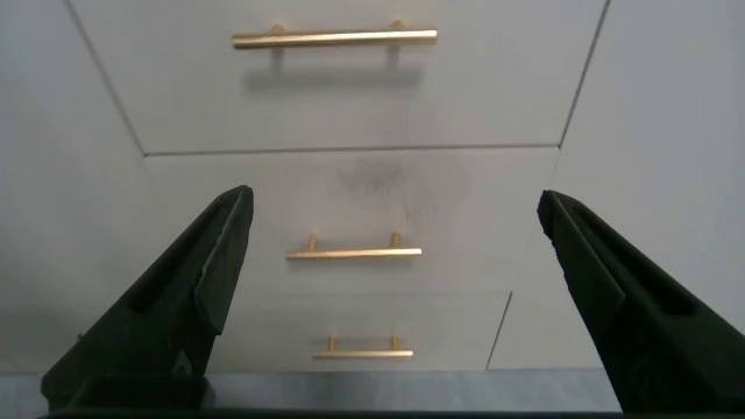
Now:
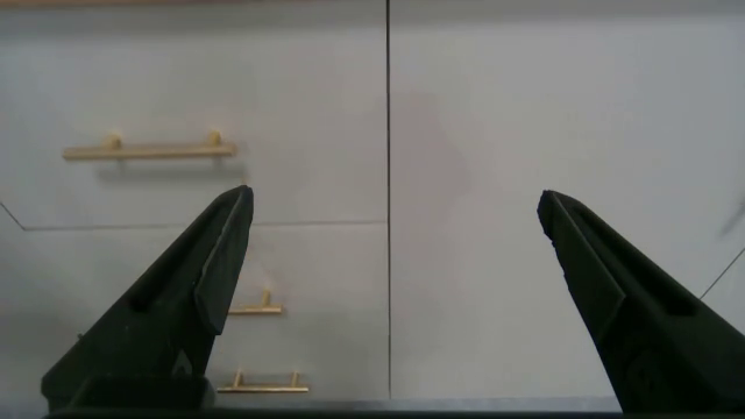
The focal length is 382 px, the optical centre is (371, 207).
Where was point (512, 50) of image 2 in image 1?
out of view
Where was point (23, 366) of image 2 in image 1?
hidden
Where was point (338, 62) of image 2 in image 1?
out of view
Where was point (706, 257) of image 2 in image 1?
out of view
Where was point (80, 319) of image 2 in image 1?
hidden
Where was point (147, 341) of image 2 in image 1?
on the gripper
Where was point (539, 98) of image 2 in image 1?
out of view
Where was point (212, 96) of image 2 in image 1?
out of view
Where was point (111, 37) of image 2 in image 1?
out of view
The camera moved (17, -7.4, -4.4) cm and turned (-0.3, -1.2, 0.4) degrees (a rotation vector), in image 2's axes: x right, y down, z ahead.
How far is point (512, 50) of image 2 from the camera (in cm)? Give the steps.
Same point in image 1: out of view, so can't triangulate
Depth: about 25.0 cm
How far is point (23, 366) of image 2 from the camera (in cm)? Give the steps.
Same point in image 1: hidden, so can't triangulate
Depth: about 55.8 cm
